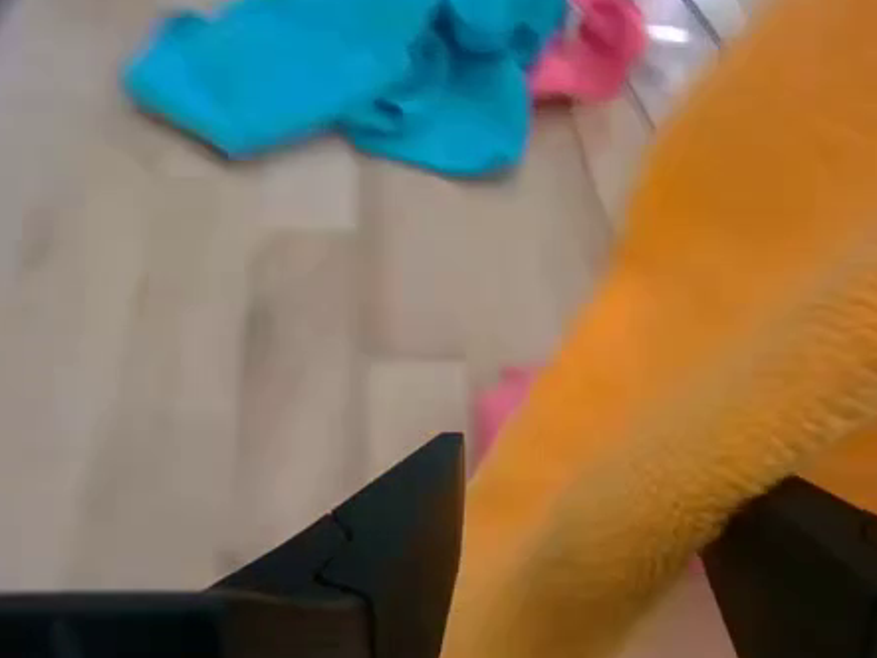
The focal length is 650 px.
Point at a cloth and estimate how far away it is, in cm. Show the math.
Pixel: (312, 62)
Edges: (124, 81), (524, 81)
Size in the image = 524 − 124 = 400 px
Actual size ≈ 21.1 cm
Depth = focal length × actual size / size in the image = 650 × 21.1 / 400 = 34.3 cm
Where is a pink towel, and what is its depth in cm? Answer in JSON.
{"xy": [594, 52], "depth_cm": 40.6}
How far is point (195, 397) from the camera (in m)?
0.246
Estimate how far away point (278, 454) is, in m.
0.240
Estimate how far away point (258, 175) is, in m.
0.323
